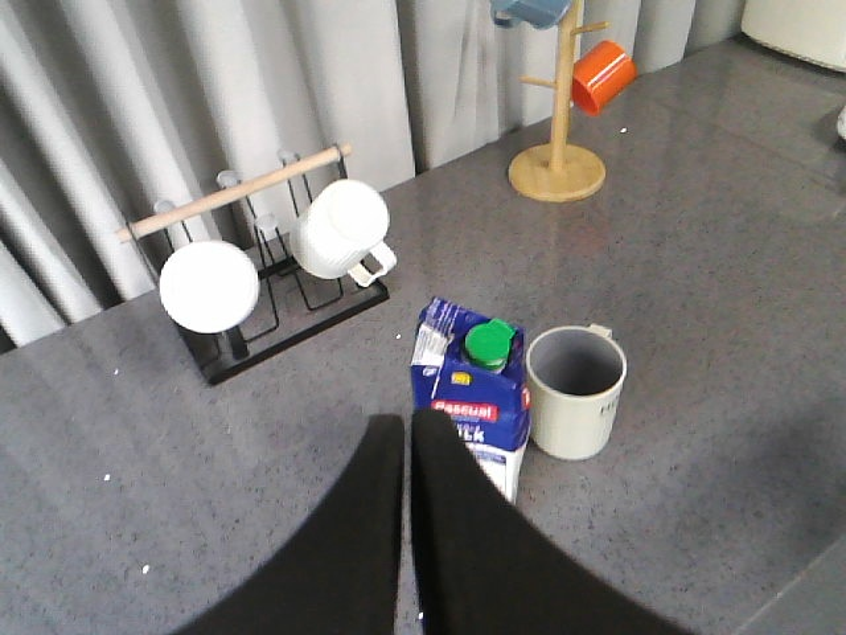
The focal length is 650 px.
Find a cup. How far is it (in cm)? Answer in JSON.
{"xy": [576, 364], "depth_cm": 60.0}
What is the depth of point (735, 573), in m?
0.505
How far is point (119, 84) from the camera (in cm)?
65.1
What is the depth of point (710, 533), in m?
0.529
